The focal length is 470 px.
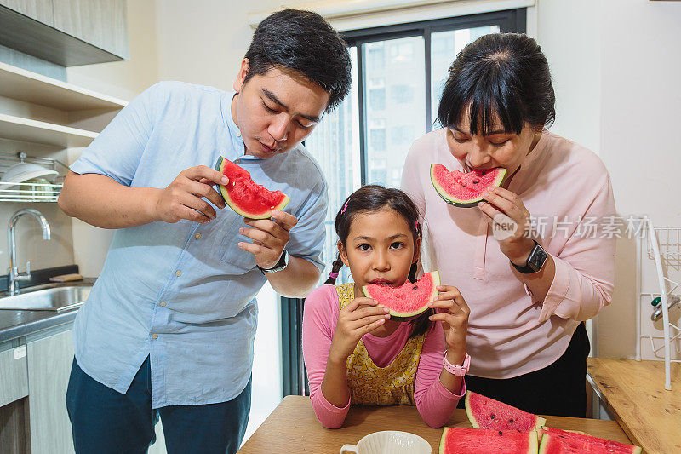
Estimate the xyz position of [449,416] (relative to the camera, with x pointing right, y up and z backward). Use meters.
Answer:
(0.30, -0.52, -1.28)

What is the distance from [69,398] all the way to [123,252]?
0.53 m

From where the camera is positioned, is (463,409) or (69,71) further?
(69,71)

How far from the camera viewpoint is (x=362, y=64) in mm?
4012

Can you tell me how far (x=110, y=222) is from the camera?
1.37 meters

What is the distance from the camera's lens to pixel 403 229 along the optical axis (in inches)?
60.4

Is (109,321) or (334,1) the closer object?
(109,321)

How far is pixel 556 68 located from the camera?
10.3 feet

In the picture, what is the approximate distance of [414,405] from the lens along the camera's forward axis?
146 centimetres

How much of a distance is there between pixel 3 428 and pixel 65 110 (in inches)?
85.4

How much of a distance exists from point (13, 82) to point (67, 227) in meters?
1.23

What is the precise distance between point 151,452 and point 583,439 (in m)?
2.73

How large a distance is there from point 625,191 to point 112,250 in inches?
91.6

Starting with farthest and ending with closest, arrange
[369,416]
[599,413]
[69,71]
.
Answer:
[69,71] > [599,413] > [369,416]

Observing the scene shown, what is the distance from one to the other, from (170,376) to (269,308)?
2700mm

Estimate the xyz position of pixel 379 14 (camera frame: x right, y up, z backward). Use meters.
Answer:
(0.31, 1.72, -3.76)

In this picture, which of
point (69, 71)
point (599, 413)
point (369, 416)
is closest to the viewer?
point (369, 416)

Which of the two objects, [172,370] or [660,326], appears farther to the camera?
[660,326]

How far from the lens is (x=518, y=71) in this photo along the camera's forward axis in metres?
1.28

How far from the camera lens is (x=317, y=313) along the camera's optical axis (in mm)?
1528

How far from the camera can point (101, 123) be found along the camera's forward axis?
334 cm

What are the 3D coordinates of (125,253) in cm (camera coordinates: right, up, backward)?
(-71, -9, -153)

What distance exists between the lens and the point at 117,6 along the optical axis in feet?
10.4
